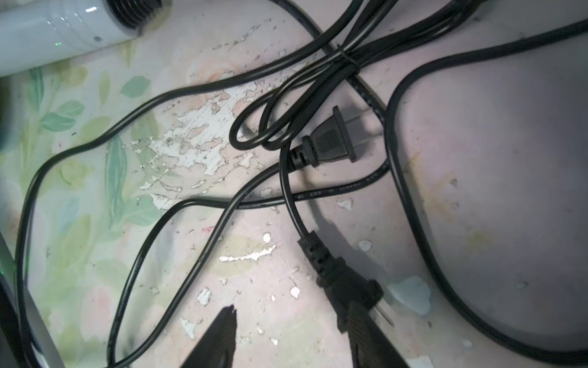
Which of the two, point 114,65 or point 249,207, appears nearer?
point 249,207

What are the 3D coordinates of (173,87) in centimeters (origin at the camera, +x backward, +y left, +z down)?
(-16.3, 8.7, -6.5)

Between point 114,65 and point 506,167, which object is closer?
point 506,167

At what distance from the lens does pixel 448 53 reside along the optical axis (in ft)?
0.402

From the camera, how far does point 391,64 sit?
129 mm

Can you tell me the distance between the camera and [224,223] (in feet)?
0.474

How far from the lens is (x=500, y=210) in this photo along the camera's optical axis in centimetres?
11.5

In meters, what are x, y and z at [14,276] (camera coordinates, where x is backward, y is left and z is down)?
(-0.192, 0.244, 0.075)

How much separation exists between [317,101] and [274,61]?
0.122 ft

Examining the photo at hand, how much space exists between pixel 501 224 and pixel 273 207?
0.115m

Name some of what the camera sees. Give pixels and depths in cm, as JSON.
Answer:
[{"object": "worn floral-print tabletop", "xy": [488, 148], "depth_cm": 11.7}]

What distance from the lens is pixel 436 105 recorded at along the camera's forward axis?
123mm

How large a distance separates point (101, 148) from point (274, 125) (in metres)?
0.151

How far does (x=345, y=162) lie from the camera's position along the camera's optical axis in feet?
0.436

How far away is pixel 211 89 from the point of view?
152 mm

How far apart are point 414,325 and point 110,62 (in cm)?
26.7

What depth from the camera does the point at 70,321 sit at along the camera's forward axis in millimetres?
183

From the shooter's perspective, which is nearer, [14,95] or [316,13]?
[316,13]
